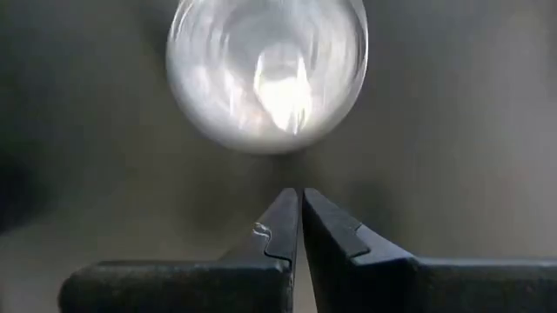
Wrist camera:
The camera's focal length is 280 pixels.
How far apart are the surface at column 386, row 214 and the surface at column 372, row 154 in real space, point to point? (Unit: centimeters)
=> 3.4 centimeters.
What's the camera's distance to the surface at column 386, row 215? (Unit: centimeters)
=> 15.6 centimeters.
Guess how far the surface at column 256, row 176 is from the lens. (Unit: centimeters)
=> 15.9 centimeters.
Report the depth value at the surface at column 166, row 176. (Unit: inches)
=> 6.3 inches.
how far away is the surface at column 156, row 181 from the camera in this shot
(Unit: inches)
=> 6.3 inches.
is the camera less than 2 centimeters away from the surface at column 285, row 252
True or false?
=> False.
